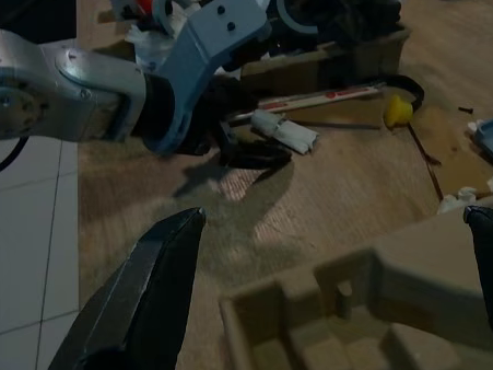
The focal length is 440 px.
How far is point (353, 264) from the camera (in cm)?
23.9
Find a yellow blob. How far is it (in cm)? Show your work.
Pixel: (395, 107)
Endpoints: (394, 127), (404, 99)
Apparent size = sqrt((404 - 394)^2 + (127 - 99)^2) = 30 px
True size: about 2.8 cm
Depth = focal length * true size / apparent size = 440 * 2.8 / 30 = 41.1 cm
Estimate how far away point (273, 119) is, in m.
0.417
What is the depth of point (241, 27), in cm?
27.7
